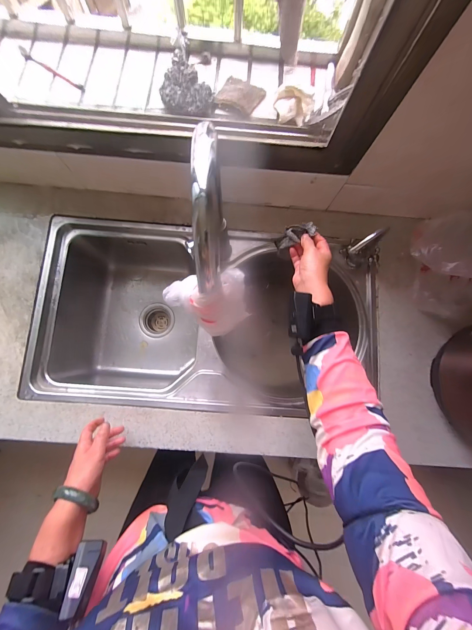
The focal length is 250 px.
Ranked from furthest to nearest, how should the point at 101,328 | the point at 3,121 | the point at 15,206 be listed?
the point at 101,328
the point at 15,206
the point at 3,121

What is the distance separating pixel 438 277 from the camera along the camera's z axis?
1.911ft

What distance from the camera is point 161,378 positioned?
0.741m

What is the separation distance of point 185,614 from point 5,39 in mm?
1010

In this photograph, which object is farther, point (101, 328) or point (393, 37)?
point (101, 328)

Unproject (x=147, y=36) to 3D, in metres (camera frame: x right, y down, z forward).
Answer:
(-0.194, -0.612, 0.551)

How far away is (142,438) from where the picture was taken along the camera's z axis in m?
0.537

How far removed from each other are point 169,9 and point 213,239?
2.155ft

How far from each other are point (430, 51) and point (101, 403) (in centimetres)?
77.6

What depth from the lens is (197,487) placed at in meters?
0.406

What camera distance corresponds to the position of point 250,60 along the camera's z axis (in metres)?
0.555

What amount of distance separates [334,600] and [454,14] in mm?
575

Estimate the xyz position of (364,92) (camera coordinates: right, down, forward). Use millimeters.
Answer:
(180, -310, 350)

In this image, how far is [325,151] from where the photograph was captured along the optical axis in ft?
1.497

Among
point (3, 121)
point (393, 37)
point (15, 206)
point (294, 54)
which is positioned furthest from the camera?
point (15, 206)

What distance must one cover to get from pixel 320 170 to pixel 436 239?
0.836ft

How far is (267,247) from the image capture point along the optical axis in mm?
623

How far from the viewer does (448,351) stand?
0.529 meters

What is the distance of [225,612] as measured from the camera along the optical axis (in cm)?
19.7

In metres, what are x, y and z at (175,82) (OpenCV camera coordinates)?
(-0.122, -0.468, 0.504)

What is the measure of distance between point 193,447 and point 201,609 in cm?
34.6

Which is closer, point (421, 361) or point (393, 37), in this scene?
point (393, 37)
